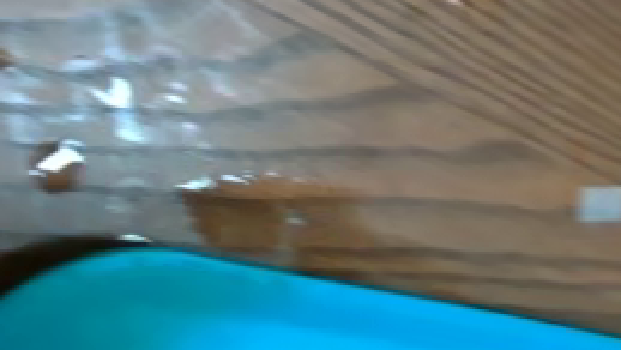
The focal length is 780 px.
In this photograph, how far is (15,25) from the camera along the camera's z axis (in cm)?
17.2

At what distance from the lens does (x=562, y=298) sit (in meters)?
0.261

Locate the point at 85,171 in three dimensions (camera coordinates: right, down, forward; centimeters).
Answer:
(-4.9, 0.0, 18.0)

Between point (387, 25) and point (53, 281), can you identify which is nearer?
point (53, 281)

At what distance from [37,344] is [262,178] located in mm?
65

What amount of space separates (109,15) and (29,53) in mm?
19

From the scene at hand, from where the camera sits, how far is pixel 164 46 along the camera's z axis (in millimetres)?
187

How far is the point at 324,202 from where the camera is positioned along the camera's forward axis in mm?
211

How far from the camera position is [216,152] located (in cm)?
19.5

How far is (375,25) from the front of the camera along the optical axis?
0.703 feet

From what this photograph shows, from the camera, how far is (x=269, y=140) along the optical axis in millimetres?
202

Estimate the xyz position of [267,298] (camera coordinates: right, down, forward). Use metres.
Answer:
(-0.010, 0.031, 0.196)

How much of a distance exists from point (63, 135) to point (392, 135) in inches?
3.41

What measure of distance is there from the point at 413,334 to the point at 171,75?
0.322ft

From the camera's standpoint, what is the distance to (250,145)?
19.9 centimetres

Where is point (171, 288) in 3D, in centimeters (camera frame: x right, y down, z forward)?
(-3.1, 2.7, 18.3)

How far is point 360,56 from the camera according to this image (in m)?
0.212

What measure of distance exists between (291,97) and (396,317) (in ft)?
0.218

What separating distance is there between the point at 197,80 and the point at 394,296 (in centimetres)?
7.5

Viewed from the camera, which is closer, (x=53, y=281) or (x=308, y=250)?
(x=53, y=281)

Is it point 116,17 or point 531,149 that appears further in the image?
point 531,149
